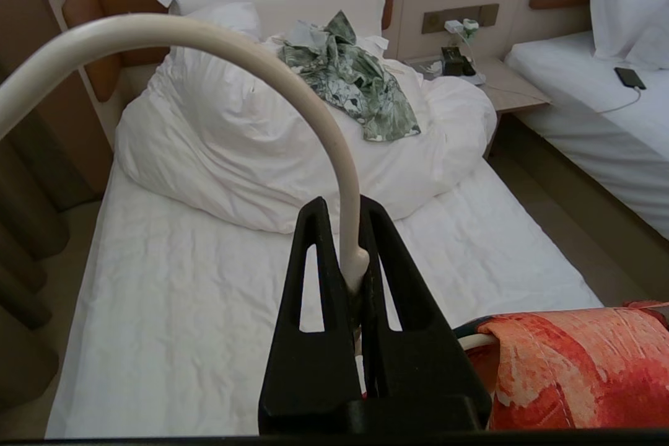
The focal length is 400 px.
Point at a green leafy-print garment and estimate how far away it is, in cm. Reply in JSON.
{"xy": [355, 80], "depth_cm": 95.8}
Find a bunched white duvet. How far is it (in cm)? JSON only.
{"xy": [256, 155], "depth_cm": 99.9}
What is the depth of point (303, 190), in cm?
100.2
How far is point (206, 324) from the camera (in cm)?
89.8
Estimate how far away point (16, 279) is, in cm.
146.0
